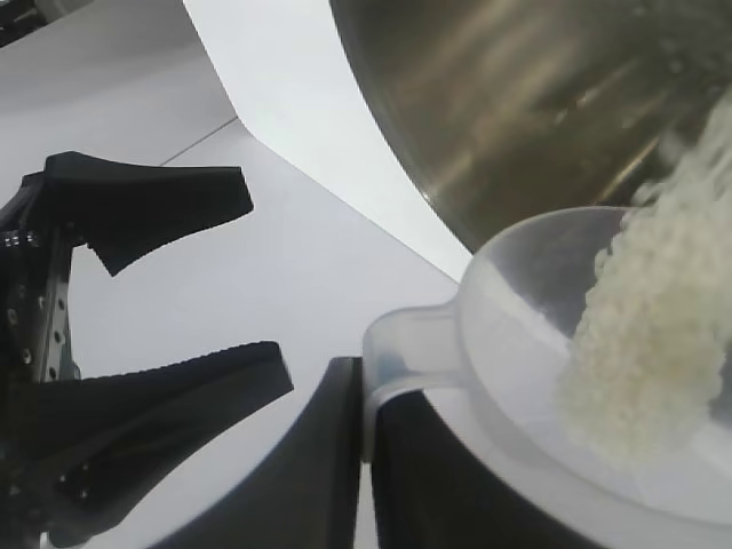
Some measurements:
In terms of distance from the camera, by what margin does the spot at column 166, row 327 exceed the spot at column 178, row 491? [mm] About 95 mm
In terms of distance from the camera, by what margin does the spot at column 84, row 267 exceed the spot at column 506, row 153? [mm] About 388 mm
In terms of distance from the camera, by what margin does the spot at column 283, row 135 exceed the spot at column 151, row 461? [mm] About 424 mm
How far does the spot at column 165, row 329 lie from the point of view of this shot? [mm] About 542 mm
